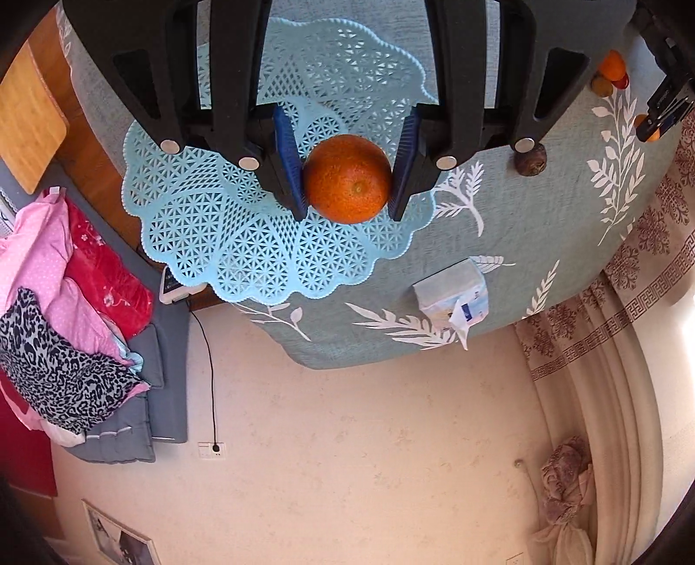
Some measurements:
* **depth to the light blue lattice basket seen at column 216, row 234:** 20.0 centimetres
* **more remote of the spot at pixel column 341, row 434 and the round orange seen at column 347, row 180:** the spot at pixel column 341, row 434
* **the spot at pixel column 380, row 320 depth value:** 43.7 centimetres
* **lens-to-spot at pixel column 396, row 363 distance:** 112.6 centimetres
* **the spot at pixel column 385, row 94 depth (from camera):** 14.1 centimetres
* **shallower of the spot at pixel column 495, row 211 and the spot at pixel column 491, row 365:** the spot at pixel column 495, row 211
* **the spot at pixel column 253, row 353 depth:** 125.6 centimetres
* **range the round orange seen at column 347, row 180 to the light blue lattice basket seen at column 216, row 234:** 15.1 centimetres
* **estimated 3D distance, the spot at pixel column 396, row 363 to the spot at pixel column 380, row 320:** 76.7 centimetres
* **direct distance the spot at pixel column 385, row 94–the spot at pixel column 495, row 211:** 20.5 centimetres
